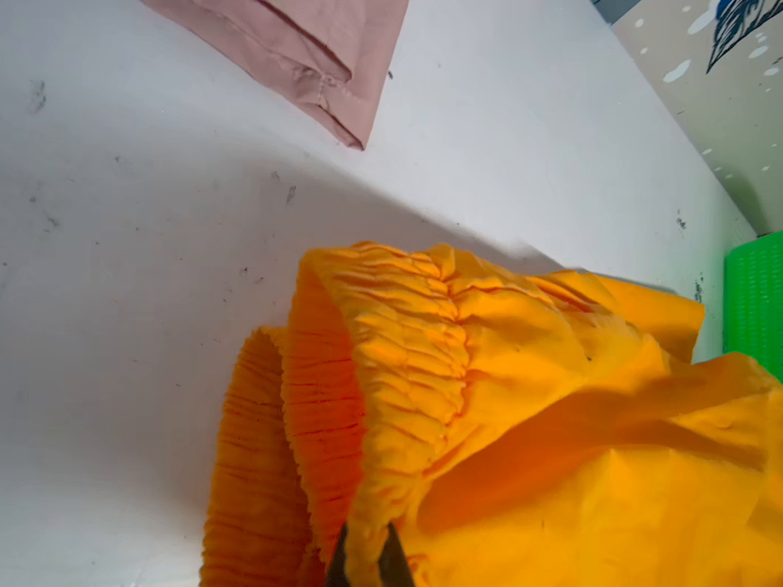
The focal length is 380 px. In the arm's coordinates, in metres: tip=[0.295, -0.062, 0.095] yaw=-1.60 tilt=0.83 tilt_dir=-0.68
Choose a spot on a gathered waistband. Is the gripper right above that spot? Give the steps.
Gathered waistband: pixel (411, 358)
Where the gripper would land: (310, 511)
Offset right in the image ≈ 0.021 m
Offset up in the image ≈ 0.045 m
Image right, in the arm's axes = (cos(yaw), sin(yaw)) = (cos(-1.60), sin(-1.60)) = (-0.029, -1.000)
Image up, in the arm's axes = (-sin(yaw), cos(yaw)) = (1.000, -0.029)
Move = offset right · image right + offset up · image up = 0.021 · (-0.029, -1.000) + 0.045 · (1.000, -0.029) = (0.044, -0.022) m
Target = tip + move = (0.295, -0.062) + (0.044, -0.022) = (0.339, -0.084) m
Distance to move = √(0.044² + (-0.022)²) = 0.049 m
Lined up (within 0.02 m)? 0.049 ≥ 0.02, so no
